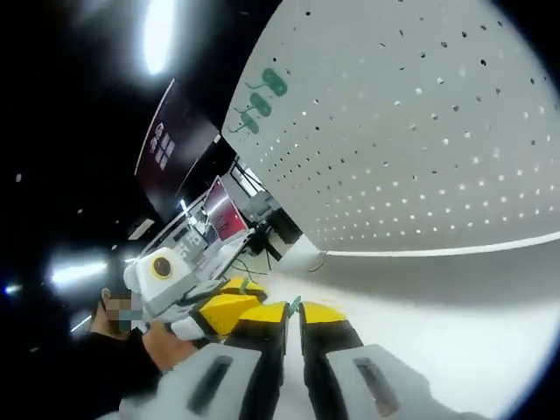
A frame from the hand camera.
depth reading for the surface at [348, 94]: 15.3 centimeters.
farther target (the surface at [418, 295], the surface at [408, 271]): The surface at [408, 271].
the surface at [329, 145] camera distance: 21.8 centimeters.
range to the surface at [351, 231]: 30.8 centimeters.
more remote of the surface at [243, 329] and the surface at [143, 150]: The surface at [143, 150].
